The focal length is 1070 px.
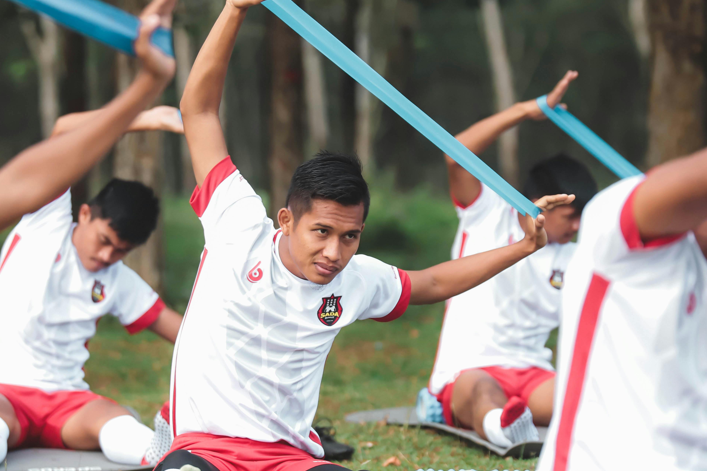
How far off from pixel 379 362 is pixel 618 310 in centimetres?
854

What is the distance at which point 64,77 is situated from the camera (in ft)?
50.1

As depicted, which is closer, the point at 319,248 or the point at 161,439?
the point at 319,248

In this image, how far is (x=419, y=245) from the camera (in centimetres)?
1783

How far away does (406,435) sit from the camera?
23.2 ft

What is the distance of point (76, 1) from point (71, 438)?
402 centimetres

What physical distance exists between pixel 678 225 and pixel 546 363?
15.8 feet

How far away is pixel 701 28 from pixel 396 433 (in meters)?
4.86

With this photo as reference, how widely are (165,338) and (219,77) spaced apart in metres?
2.80

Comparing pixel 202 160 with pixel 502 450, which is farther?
pixel 502 450

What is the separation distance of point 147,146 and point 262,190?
16.7 meters

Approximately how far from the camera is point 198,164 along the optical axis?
14.3 feet

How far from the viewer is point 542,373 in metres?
7.06

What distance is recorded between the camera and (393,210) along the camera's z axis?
18.9m

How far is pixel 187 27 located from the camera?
60.5 feet

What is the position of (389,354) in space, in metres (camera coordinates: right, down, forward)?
(0.39, 1.28, 11.52)

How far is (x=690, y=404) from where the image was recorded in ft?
8.78

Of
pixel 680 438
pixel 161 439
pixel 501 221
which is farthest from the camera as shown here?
pixel 501 221

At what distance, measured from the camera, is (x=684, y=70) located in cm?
957

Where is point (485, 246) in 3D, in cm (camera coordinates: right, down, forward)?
(85, 7, 690)

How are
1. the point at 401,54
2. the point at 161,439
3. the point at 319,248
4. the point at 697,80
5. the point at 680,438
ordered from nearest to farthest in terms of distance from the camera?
1. the point at 680,438
2. the point at 319,248
3. the point at 161,439
4. the point at 697,80
5. the point at 401,54

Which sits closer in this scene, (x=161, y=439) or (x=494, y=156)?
(x=161, y=439)

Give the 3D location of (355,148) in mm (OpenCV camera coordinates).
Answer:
(52, -1900, 23325)
